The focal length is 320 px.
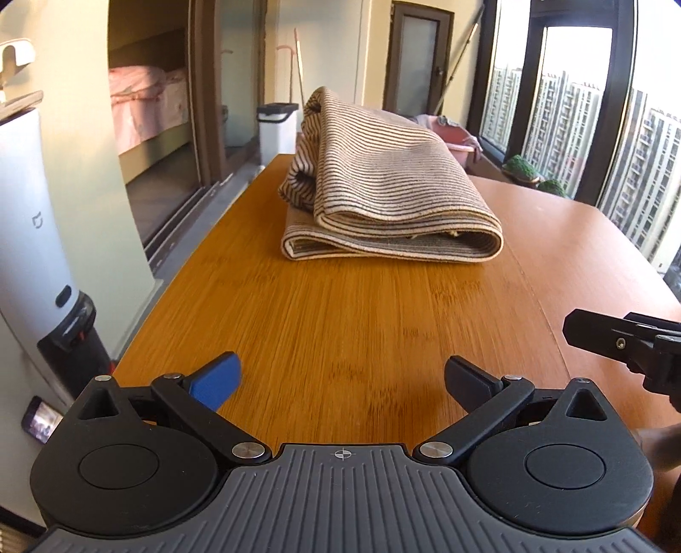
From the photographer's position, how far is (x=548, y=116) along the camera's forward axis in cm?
115.4

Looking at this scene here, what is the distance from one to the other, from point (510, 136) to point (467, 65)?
754 mm

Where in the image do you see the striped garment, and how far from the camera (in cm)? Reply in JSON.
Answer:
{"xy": [383, 187], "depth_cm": 23.0}

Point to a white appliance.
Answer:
(38,238)

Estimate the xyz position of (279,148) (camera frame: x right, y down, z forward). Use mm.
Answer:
(-338, -740, 1640)

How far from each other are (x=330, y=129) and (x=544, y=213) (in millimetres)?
292

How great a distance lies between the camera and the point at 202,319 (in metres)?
0.186

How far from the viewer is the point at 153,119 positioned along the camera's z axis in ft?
4.844

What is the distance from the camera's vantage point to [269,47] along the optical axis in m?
1.663

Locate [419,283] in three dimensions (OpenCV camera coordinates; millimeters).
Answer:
(57, 2, 224)

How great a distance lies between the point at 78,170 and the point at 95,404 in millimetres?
635

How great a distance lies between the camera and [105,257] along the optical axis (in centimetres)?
58.2

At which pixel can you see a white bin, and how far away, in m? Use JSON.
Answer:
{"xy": [278, 128], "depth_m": 1.559}

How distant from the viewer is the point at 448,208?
218 mm

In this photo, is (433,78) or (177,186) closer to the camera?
(177,186)

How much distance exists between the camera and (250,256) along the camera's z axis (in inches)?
9.24

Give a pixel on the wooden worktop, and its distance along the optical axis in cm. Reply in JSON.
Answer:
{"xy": [341, 323], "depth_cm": 19.2}

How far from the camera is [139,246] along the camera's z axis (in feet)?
2.338

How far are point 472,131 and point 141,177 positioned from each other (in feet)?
7.409

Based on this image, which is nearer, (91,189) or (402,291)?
(402,291)

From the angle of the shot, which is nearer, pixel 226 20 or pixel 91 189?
pixel 91 189
